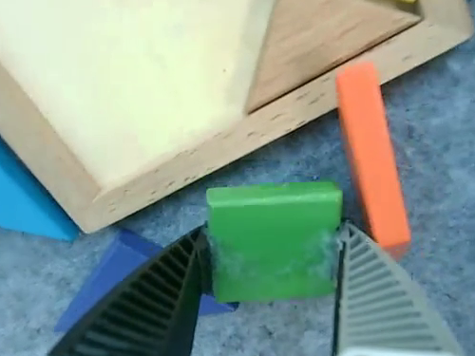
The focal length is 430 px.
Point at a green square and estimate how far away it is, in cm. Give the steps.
Position in the image: (270, 231)
Opposite edges: (212, 245), (334, 239)
Size in pixels = √((334 − 212)² + (245 − 239)²) = 122 px
Actual size ≈ 3.4 cm
Depth = focal length × actual size ÷ size in pixels = 430 × 3.4 ÷ 122 = 12.0 cm
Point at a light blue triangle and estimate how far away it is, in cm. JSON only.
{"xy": [0, 194], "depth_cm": 12.4}
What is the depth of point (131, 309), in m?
0.092
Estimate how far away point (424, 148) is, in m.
0.123
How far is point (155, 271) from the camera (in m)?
0.104
